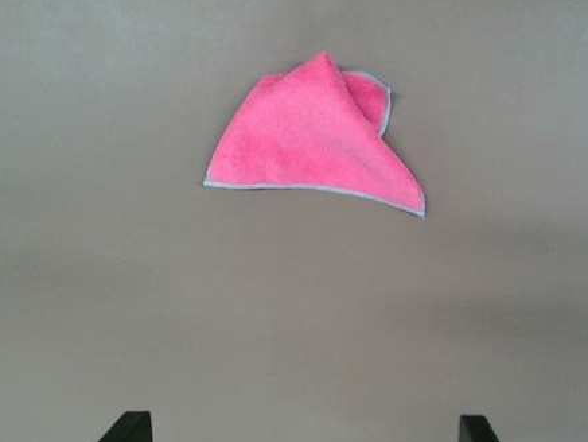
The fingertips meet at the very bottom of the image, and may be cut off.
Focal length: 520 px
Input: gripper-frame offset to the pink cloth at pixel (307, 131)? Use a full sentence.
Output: From the current fingertip position, the pink cloth is reached by moving 0.9 inches left, 4.7 inches up and 14.0 inches forward.
